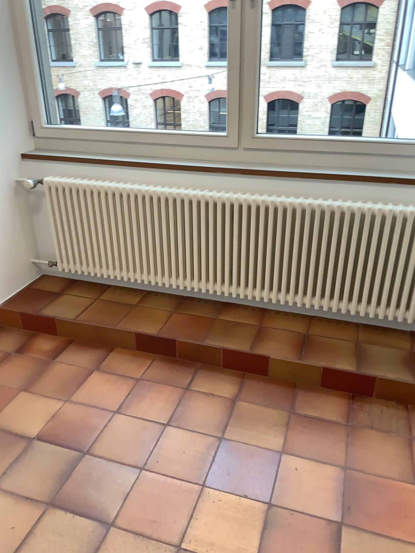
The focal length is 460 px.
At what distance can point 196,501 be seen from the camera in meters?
1.65

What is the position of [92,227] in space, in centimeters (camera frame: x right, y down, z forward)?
(-67, -26, 270)

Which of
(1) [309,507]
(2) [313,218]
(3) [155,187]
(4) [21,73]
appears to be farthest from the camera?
(4) [21,73]

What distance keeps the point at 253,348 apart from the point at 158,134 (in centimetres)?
132

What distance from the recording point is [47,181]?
2.71 metres

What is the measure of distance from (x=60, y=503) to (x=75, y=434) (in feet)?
1.08

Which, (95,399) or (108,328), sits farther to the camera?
(108,328)

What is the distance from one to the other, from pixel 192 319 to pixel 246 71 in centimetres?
133

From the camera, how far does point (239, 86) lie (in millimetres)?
2303

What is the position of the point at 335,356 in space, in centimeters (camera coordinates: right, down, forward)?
(63, 42, 225)

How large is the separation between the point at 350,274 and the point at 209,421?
1.04 m

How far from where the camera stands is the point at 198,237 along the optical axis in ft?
8.30

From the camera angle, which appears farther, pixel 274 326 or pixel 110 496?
pixel 274 326

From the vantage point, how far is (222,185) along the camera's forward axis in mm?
2430

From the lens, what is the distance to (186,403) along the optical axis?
6.99 ft

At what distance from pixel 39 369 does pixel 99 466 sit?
770 mm

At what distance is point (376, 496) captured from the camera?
65.7 inches

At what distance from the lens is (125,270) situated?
2.79m

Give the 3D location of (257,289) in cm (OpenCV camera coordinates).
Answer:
(28, 11, 256)

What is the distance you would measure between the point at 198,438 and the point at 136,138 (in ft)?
5.55

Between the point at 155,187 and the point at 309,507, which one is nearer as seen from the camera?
the point at 309,507

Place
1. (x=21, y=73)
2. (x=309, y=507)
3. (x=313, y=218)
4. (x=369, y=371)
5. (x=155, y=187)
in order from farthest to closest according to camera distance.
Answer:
(x=21, y=73) → (x=155, y=187) → (x=313, y=218) → (x=369, y=371) → (x=309, y=507)

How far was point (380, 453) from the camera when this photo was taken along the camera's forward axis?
1.85 meters
